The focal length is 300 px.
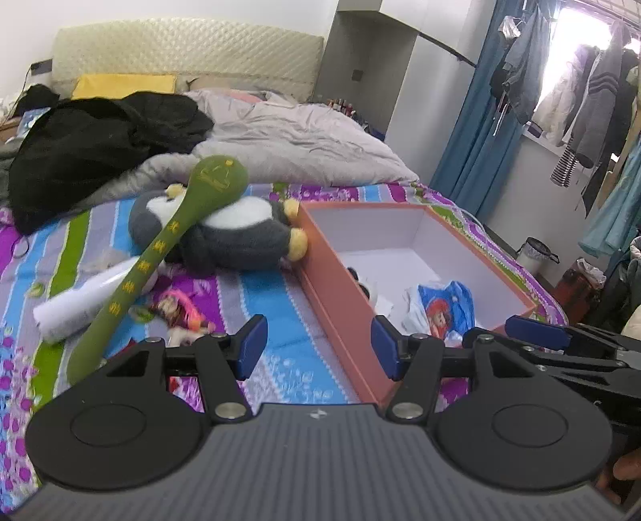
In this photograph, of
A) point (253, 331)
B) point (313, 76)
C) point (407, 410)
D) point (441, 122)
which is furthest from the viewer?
point (441, 122)

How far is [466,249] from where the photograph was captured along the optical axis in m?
0.554

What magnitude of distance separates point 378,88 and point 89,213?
2.091 metres

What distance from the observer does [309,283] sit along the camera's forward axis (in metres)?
0.491

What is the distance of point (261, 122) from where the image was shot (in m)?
1.062

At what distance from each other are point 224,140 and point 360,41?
1736 millimetres

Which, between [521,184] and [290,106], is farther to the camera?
[521,184]

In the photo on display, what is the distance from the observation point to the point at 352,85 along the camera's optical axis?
6.864 feet

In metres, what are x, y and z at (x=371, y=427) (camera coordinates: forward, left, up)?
(0.053, -0.011, -0.036)

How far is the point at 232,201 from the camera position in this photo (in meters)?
0.487

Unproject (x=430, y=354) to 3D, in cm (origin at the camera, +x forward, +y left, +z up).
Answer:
(8.7, -3.6, -3.2)

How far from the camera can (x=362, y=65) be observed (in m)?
2.010

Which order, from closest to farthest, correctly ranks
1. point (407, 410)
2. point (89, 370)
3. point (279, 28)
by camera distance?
point (407, 410)
point (89, 370)
point (279, 28)

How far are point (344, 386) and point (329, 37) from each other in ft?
7.249

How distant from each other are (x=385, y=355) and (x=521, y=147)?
2.566 m

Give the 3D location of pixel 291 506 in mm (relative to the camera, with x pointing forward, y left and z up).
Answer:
(34, 4, -40)

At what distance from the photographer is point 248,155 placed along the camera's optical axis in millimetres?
721

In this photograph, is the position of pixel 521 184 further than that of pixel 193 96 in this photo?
Yes

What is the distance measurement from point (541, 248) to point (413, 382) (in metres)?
2.369

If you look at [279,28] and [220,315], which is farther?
[279,28]

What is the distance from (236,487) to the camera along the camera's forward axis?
0.121ft

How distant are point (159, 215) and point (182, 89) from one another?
1556mm

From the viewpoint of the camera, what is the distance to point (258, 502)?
3.4 centimetres
